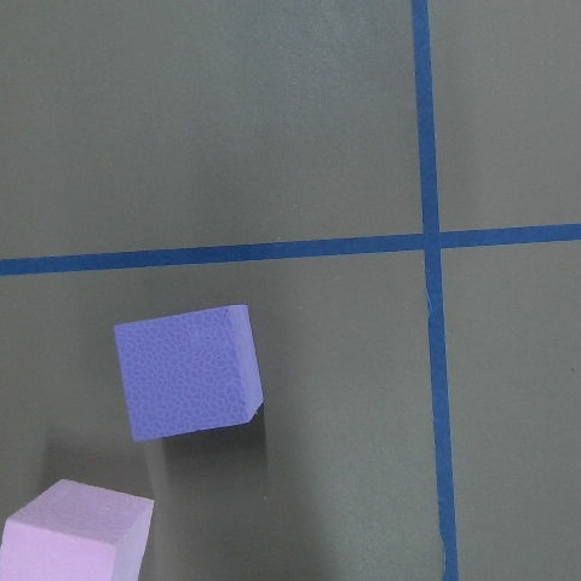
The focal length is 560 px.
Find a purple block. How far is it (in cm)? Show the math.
Pixel: (189, 366)
Edge pixels: (180, 315), (199, 428)
Size in the image = √((199 − 180)² + (428 − 315)²) = 115 px
Physical size ≈ 5.9 cm
Depth = focal length × physical size ÷ size in the image = 560 × 5.9 ÷ 115 = 28.7 cm
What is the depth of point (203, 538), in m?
0.347
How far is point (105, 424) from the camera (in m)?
0.347
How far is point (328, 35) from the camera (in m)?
0.339
